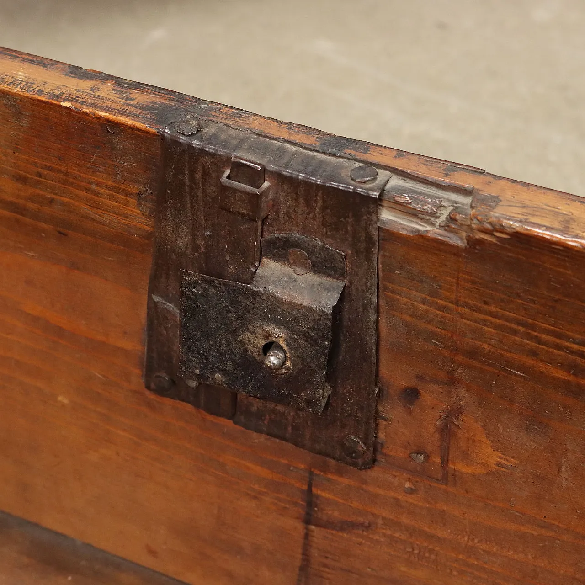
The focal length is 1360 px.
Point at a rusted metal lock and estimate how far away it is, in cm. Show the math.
Pixel: (266, 288)
Edge pixels: (221, 124), (311, 449)
Apparent size = √((311 - 221)² + (449 - 124)²) = 337 px
True size ≈ 15.0 cm
Depth = focal length × true size / apparent size = 1360 × 15.0 / 337 = 60.5 cm
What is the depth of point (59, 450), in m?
0.764
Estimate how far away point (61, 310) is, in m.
0.694
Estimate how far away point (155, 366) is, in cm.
67.3
